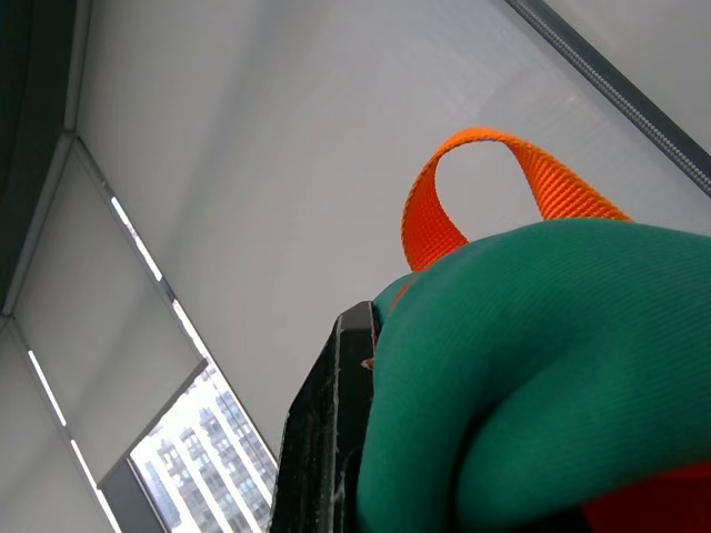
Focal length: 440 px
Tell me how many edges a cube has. A cube has 12 edges.
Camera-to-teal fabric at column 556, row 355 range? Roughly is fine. 5 cm
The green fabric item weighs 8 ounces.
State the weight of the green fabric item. The green fabric item weighs 8 ounces.
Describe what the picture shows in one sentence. A close, tilted view shows bunched green fabric with an orange strap loop beside a black gripper-like part, with pale shades or panels behind and a building visible through a window at the lower left.
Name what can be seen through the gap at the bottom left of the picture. A building with many windows
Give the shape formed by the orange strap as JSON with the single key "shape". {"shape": "loop"}
